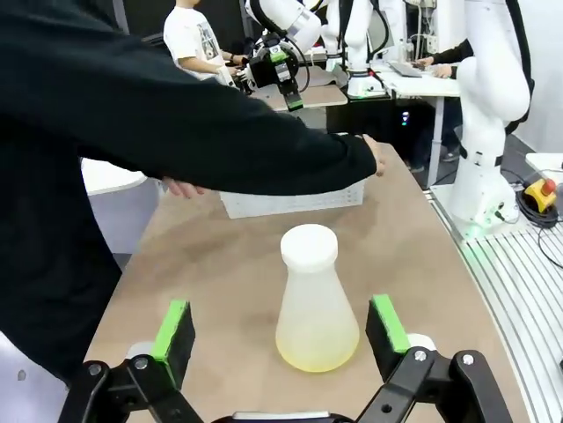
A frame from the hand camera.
Along the viewing direction, how far away is pixel (545,122)? Roughly is fine. Around 210 cm.
depth from camera for pixel (275,17)
Roughly is fine. 56 cm, roughly.
Does pixel (170,278) appear deeper in the image than pixel (269,135)? Yes
how far away is pixel (237,341) from the camera in this shot
Roughly is fine. I'd say 40 cm.
